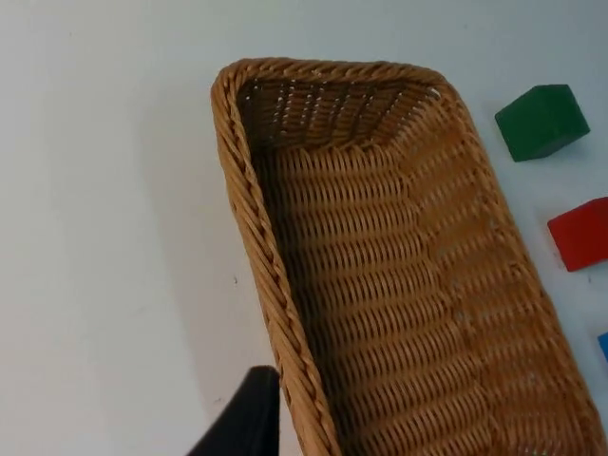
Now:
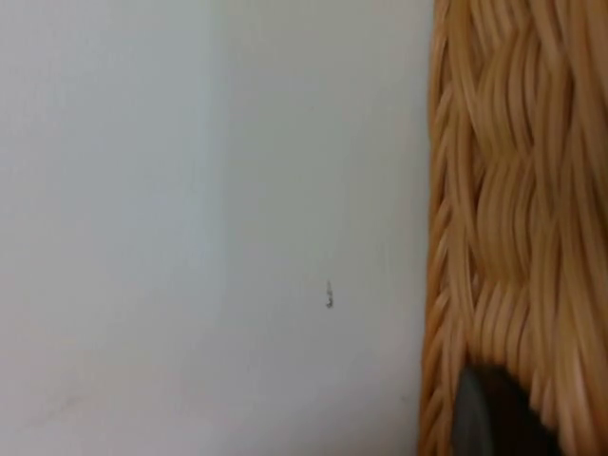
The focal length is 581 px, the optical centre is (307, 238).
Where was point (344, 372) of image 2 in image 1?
[246, 311]
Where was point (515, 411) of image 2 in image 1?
on the gripper
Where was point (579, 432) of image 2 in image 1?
on the gripper
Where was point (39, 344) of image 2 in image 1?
[129, 298]
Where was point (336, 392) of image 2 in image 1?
[244, 319]
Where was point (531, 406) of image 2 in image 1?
on the gripper
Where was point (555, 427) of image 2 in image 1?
on the gripper
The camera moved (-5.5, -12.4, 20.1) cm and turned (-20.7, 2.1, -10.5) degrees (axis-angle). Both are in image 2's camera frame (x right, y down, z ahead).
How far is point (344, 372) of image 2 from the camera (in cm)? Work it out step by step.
In image 1: (246, 311)
Lens distortion: small
Without the rotation = (246, 311) rotated by (20.7, -2.1, 10.5) degrees = (230, 84)
Disparity in y = 84 - 372 = -288 px
Pixels from centre = 84 - 238 = -154 px
Depth = (focal length × move down - pixels from centre × move ahead) / disparity = (581 × (-12.4) - (-154) × 20.1) / (-288) = (-7204.4 - (-3095.4)) / (-288) = -4109 / (-288) = 14.3 cm
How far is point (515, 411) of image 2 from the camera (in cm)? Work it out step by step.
In image 1: it moves with the camera, so can't triangulate
Depth by eye ≈ 9.2 cm
